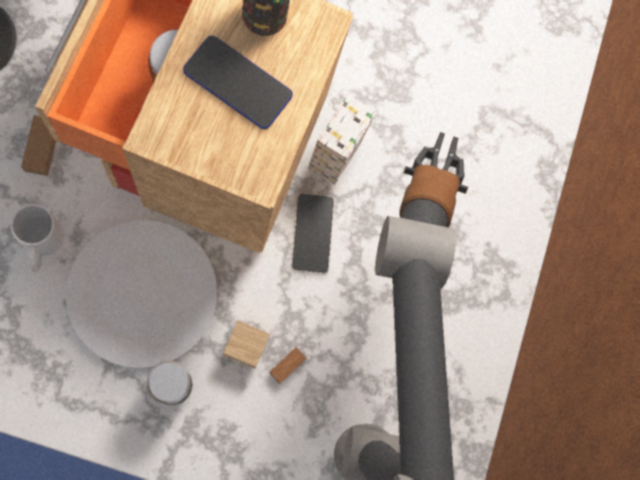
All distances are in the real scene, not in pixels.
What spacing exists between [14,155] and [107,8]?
367mm

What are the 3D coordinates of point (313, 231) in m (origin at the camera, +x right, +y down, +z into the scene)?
(-0.011, -0.015, 1.527)

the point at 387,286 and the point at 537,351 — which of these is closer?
the point at 537,351

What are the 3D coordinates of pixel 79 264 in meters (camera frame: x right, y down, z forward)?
(-0.401, 0.041, 1.464)

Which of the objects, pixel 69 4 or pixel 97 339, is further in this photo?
pixel 69 4

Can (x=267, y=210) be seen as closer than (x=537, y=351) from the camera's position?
Yes

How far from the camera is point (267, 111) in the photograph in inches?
48.11

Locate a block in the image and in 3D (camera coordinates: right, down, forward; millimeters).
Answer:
(246, 344), at (-119, 169, 1425)

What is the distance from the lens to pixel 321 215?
1535mm

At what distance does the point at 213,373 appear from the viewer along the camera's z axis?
1.47m

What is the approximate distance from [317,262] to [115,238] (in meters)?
0.34

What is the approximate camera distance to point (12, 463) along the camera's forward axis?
7.319 feet

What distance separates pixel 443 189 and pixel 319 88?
0.24 metres

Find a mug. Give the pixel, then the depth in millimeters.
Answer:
[35,230], 1479 millimeters

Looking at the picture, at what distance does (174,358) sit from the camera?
4.750ft

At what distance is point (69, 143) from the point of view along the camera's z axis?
1.34 meters

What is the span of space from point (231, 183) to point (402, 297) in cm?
30.1

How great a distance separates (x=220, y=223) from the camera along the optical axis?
1.41 m

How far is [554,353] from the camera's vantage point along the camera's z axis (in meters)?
1.35
